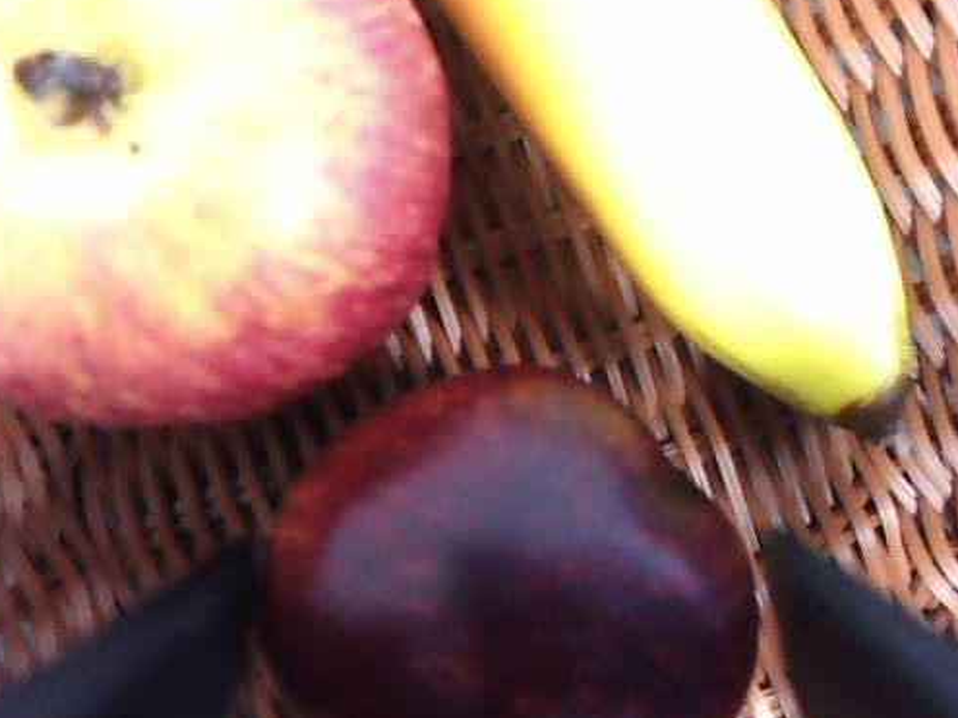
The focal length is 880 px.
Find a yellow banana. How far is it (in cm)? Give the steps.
Location: (655, 111)
Opposite edges: (565, 179), (786, 27)
Span in the image = √((786 − 565)² + (179 − 27)²) = 268 px
Real span ≈ 3.5 cm
Distance from the camera = focal length × real span ÷ span in the image = 880 × 3.5 ÷ 268 = 11.5 cm
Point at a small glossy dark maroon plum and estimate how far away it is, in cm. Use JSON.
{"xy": [509, 585], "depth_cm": 9.2}
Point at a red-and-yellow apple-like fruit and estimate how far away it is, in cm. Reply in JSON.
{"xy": [153, 140], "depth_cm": 8.6}
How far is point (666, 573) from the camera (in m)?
0.10
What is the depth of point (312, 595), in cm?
9.5
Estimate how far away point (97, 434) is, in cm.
14.8
